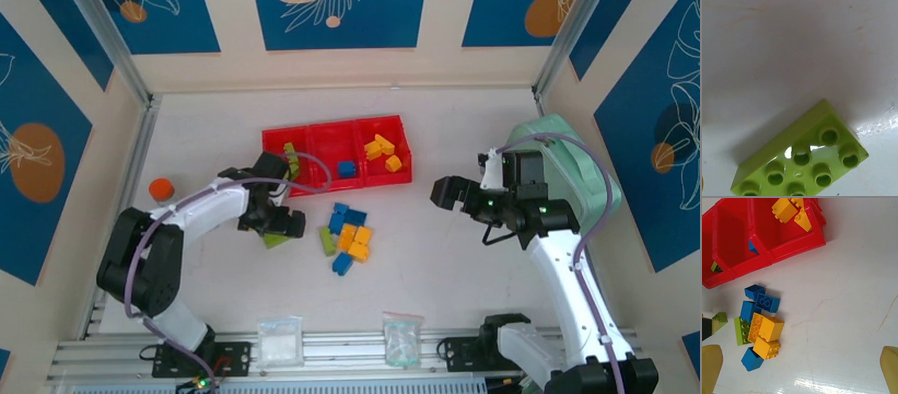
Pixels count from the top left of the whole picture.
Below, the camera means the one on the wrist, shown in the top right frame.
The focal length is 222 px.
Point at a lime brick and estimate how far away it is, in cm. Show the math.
Pixel: (801, 170)
Edges: (774, 138), (817, 194)
Apparent size = sqrt((817 - 774)**2 + (194 - 138)**2) = 71 px
Physical size ~ 3.5 cm
Distance = focal length * physical size / apparent size = 222 * 3.5 / 71 = 10.9 cm
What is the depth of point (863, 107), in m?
0.120
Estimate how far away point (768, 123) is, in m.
0.119
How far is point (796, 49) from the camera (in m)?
0.109
